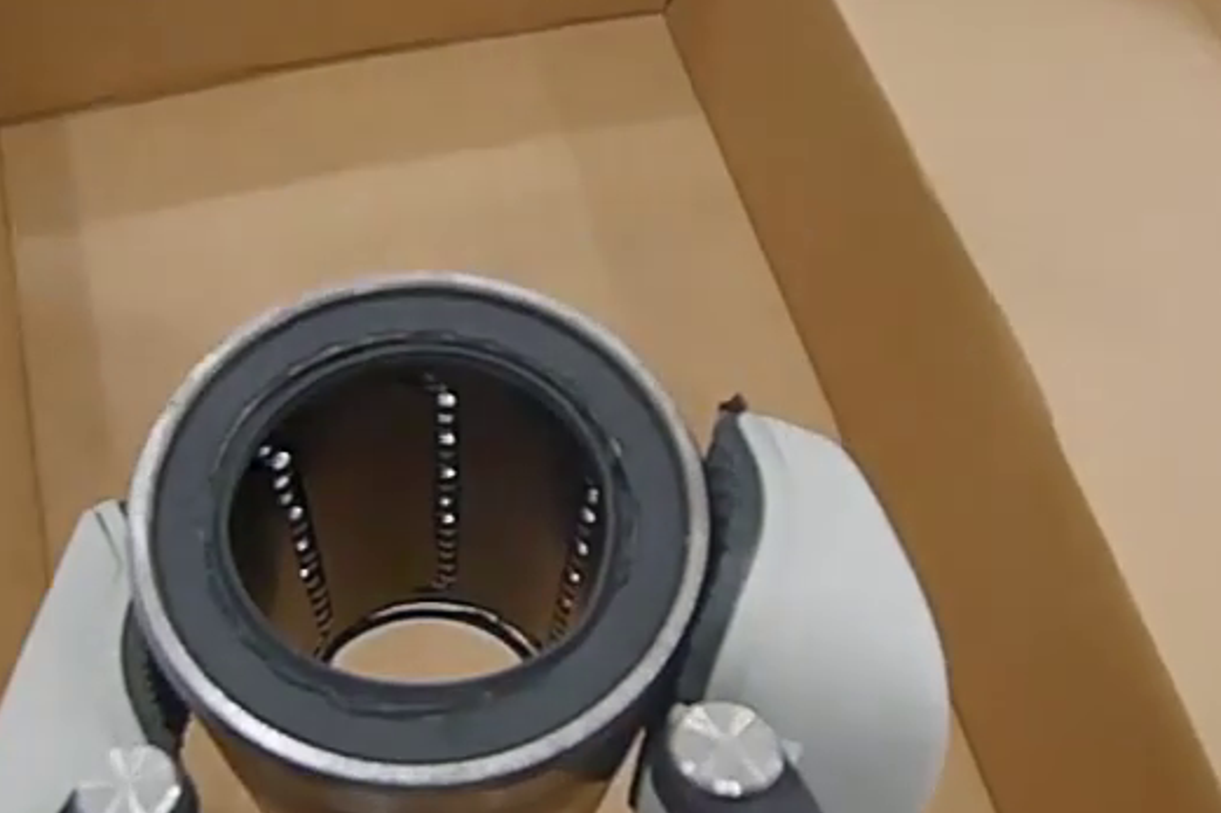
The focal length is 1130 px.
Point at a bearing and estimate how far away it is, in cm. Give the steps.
Location: (415, 713)
Opposite edges: (209, 733), (671, 408)
Size in pixels = √((671 - 209)² + (733 - 408)²) = 565 px
Real size ≈ 5.4 cm
Distance = focal length × real size / size in pixels = 1130 × 5.4 / 565 = 10.8 cm
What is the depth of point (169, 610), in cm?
10.3
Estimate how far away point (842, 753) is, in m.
0.099
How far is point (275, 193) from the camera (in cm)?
30.4
